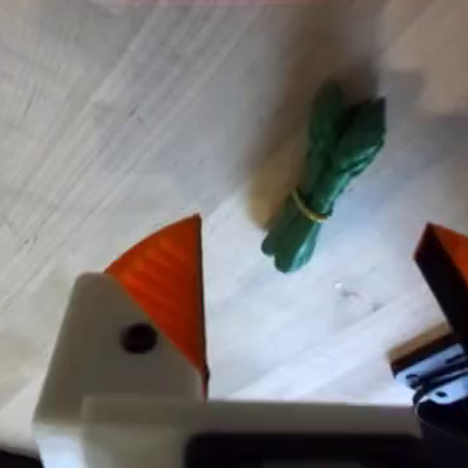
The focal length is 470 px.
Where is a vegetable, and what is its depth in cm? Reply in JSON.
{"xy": [325, 176], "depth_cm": 19.8}
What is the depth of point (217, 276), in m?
0.28
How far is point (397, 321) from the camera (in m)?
0.30
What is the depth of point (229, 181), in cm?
23.4
